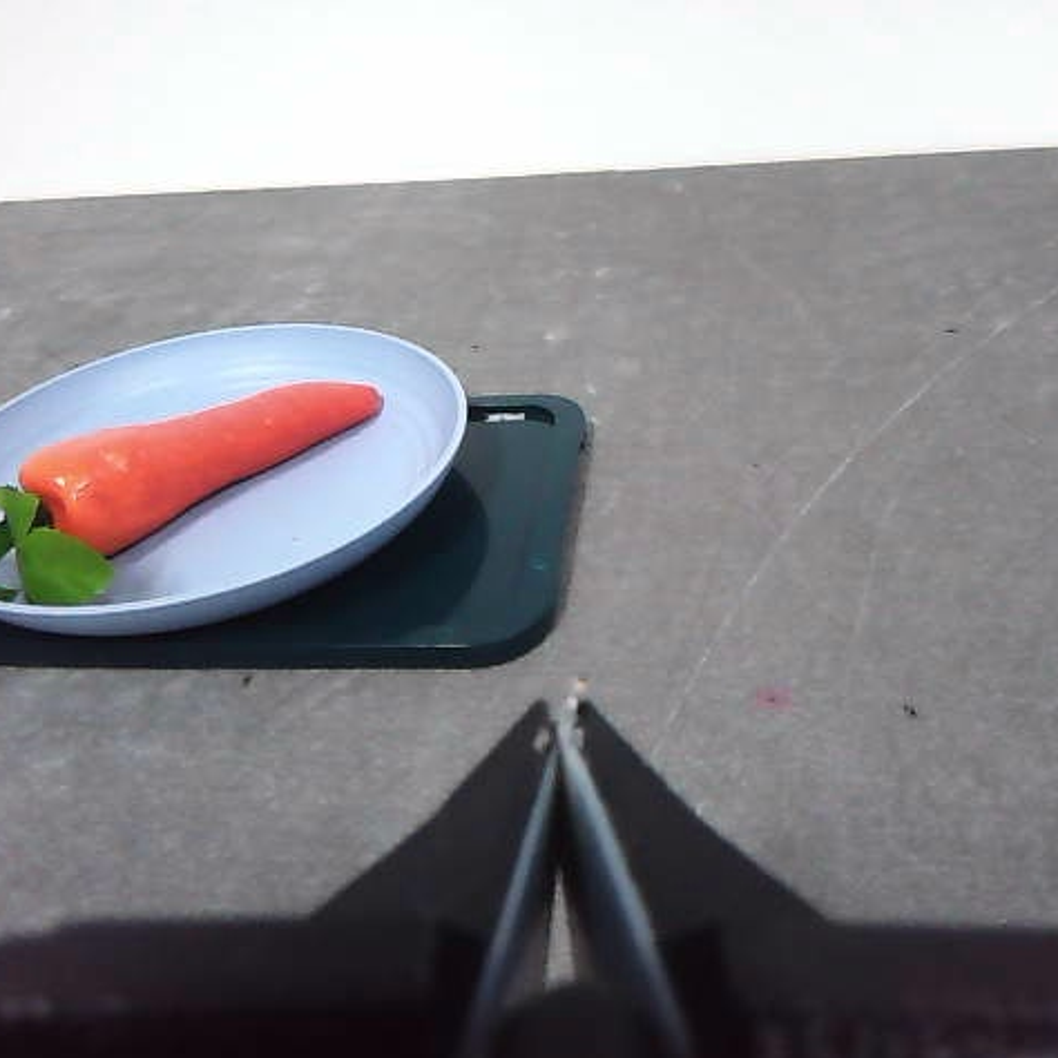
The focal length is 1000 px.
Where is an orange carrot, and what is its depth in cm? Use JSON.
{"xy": [112, 485], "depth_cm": 34.0}
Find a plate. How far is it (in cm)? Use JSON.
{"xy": [291, 525], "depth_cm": 36.6}
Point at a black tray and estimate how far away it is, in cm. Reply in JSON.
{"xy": [465, 585], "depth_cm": 33.3}
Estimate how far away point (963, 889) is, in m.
0.232
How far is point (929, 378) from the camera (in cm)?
43.2
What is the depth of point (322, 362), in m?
0.442
